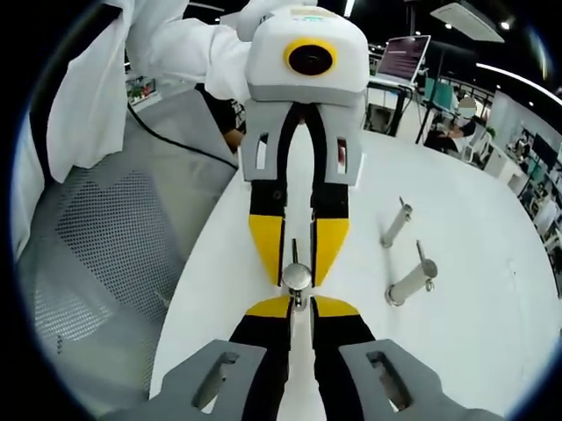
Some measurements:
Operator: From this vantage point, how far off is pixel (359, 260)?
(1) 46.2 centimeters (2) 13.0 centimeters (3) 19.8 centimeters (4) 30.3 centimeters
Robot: (3) 19.8 centimeters
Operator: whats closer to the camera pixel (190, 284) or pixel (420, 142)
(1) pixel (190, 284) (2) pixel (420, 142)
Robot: (1) pixel (190, 284)
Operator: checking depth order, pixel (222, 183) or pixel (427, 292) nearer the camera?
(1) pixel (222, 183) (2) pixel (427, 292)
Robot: (2) pixel (427, 292)
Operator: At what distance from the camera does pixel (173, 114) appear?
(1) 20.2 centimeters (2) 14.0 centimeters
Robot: (1) 20.2 centimeters
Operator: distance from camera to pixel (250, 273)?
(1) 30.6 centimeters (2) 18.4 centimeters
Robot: (2) 18.4 centimeters
